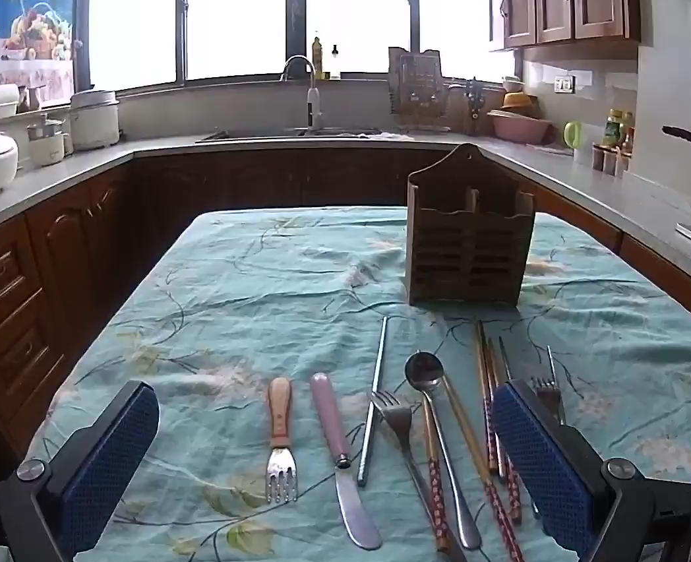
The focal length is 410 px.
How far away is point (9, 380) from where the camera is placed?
0.803m

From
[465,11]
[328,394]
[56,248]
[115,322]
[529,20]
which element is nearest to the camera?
[328,394]

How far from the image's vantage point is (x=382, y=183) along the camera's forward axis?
1617mm

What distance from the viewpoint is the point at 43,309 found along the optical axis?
99.0cm

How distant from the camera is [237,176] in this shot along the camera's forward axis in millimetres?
1572

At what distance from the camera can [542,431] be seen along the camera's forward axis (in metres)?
0.082

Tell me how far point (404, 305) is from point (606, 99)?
165.3cm

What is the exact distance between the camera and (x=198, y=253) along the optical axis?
0.634m

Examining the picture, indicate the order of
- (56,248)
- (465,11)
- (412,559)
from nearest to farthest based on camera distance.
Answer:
(412,559)
(56,248)
(465,11)

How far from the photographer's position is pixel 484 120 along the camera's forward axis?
1.979m

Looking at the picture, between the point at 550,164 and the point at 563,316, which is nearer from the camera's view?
the point at 563,316

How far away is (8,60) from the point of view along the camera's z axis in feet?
4.200

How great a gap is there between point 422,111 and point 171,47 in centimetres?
146.1

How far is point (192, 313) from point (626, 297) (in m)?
0.614

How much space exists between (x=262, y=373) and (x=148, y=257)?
1.573 meters

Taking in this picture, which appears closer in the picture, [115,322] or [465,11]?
[115,322]

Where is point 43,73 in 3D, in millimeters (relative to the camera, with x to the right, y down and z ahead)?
(-1665, -1148, 1597)

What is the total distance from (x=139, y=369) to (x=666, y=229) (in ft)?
3.139

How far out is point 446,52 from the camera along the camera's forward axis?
199.3 centimetres

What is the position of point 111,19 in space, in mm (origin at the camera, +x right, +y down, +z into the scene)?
(-1394, -1577, 1800)

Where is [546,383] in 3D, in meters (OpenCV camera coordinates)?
(0.196, 0.100, 0.357)

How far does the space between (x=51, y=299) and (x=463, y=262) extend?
118.5 cm

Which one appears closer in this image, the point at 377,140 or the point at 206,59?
the point at 377,140
